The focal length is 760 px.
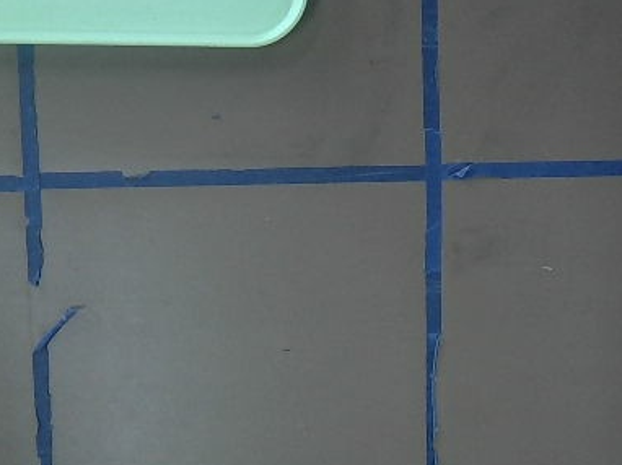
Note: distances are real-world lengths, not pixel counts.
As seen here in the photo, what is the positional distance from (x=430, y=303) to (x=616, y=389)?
5.27 inches

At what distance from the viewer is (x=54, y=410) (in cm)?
47.8

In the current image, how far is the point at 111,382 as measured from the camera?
0.477 m

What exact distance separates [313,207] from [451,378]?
0.140 m

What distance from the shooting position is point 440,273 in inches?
18.54

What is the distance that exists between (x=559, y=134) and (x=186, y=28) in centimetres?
23.8

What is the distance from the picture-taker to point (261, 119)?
466mm

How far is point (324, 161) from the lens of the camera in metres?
0.467

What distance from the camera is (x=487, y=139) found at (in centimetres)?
46.5

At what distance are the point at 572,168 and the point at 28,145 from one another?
334mm

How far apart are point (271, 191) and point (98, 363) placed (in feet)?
0.497

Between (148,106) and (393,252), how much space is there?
174 millimetres

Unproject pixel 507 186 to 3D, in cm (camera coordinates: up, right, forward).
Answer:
(2.9, 12.3, 46.7)

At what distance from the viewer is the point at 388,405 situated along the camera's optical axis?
18.77 inches

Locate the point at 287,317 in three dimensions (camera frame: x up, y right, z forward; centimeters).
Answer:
(-5.4, -1.5, 47.4)

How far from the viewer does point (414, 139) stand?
18.33 inches

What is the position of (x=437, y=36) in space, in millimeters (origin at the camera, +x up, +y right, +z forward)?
(120, 77, 461)

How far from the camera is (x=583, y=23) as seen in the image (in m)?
0.459
